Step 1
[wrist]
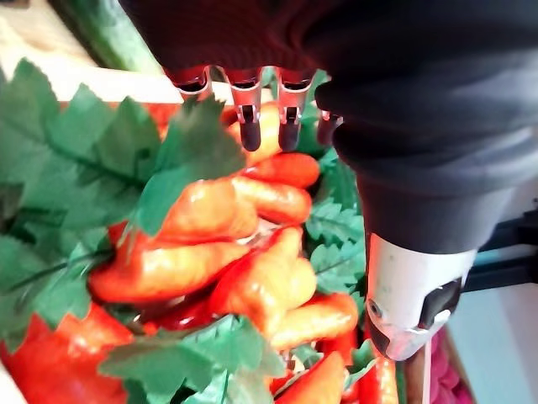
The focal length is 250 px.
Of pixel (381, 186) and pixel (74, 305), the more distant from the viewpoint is pixel (74, 305).
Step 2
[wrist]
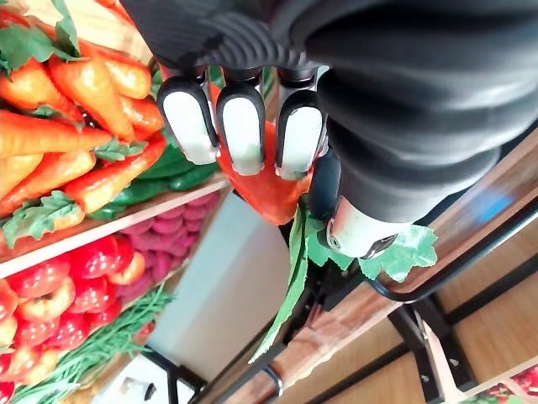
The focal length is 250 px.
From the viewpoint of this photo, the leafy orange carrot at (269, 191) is 13.9 centimeters away.
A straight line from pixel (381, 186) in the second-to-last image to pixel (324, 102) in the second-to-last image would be 2.5 centimeters long.
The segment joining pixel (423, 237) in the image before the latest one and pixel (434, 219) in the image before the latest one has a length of 0.6 centimeters.
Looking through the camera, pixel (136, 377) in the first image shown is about 8.3 centimeters away.
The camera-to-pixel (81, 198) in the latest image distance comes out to 33.3 centimeters.
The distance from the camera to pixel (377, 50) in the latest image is 4.6 centimeters.
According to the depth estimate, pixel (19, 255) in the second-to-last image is 10.5 centimeters from the camera.
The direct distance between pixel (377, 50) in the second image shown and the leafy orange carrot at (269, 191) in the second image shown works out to 9.8 centimeters.
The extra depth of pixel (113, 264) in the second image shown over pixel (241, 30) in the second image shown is 38.2 centimeters.
